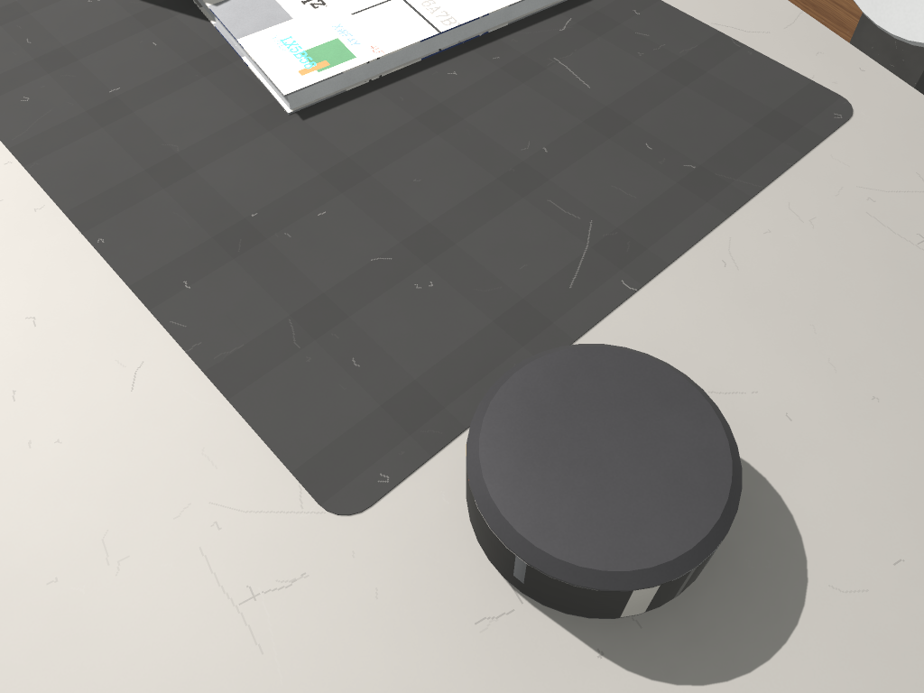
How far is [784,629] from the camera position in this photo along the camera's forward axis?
24.9 cm

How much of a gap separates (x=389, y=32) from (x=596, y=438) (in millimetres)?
261

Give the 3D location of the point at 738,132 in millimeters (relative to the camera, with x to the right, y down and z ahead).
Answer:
(131, -102, 382)

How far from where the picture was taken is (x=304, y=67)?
395 mm

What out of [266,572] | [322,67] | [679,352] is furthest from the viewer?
[322,67]

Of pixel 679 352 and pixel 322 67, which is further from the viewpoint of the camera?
pixel 322 67

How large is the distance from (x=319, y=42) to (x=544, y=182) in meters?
0.142

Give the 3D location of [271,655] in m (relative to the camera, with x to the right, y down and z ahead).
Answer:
(-0.058, 0.095, 0.246)

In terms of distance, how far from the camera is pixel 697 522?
0.233m

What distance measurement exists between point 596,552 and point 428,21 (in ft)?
0.985

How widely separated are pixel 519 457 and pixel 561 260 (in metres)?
0.118

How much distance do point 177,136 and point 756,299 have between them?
0.897 ft

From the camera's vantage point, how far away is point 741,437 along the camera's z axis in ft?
0.946

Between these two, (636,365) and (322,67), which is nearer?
(636,365)

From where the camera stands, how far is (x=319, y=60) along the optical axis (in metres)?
0.398

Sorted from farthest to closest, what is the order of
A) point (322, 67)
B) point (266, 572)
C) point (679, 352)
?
point (322, 67) → point (679, 352) → point (266, 572)

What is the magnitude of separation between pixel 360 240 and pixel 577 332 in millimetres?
101

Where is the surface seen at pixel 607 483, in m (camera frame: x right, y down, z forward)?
(0.043, 0.041, 0.240)

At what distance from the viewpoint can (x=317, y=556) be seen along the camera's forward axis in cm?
26.4

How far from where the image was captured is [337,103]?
1.302 feet

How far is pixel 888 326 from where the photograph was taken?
31.6 centimetres

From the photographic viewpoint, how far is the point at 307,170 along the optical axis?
37.0 centimetres
